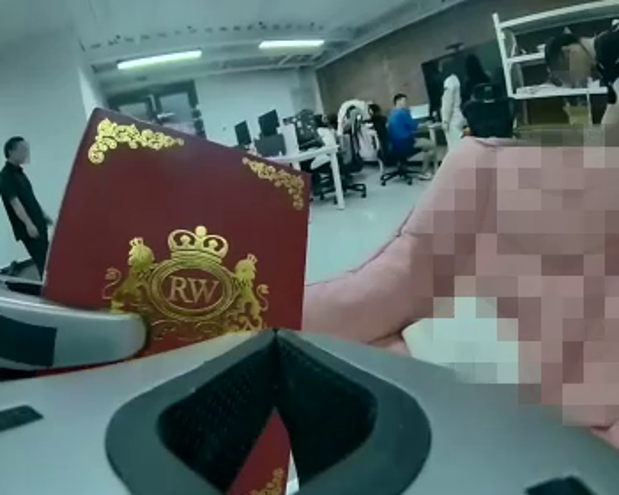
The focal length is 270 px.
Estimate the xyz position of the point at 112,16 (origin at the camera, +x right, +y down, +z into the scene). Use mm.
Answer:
(-2182, -2534, 1820)

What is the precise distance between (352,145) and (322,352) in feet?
10.737

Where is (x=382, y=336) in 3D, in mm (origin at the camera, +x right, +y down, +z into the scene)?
(174, 212, 627)

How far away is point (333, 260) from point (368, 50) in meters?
4.221

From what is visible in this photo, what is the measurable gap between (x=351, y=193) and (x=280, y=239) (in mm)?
3438

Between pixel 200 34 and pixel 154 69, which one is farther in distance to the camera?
pixel 154 69

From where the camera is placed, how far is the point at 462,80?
255.2 centimetres

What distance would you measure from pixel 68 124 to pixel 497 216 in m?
3.564

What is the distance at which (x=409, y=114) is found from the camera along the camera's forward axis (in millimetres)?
3287

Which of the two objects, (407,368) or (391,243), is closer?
(407,368)

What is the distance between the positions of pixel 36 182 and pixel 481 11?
5843 mm

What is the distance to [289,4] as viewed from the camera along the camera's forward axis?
8.924 ft

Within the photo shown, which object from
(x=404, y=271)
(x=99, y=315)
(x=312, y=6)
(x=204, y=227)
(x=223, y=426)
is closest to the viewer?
(x=223, y=426)

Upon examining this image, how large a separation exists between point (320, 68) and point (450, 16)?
2.676 m

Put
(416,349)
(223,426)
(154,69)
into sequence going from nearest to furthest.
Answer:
(223,426), (416,349), (154,69)

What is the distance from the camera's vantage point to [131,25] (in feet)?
7.047

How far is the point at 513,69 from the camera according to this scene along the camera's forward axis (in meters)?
2.256

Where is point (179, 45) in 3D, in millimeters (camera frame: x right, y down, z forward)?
(-1800, -2825, 2820)

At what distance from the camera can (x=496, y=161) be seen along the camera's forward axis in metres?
0.581

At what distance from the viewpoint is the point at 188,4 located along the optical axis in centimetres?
214.4

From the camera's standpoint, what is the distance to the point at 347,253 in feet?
7.003

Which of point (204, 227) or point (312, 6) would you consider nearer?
point (204, 227)

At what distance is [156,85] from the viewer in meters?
3.636
